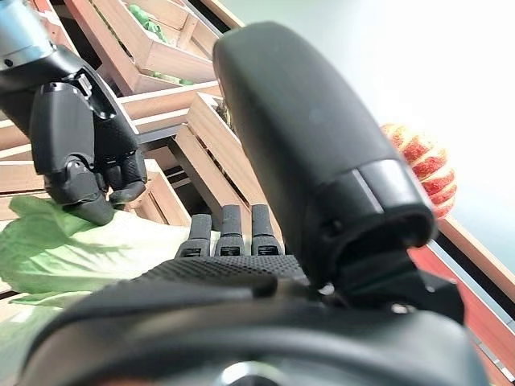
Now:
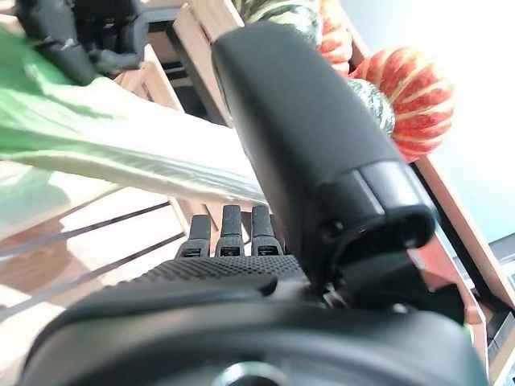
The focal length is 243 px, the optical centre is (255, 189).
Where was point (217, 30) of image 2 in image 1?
[211, 141]
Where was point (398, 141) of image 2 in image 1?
hidden
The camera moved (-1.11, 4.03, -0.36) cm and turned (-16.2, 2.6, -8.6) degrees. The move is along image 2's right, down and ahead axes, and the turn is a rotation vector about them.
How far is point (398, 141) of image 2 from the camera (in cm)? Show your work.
Same point in image 1: hidden, so can't triangulate
Estimated depth ~ 44.3 cm
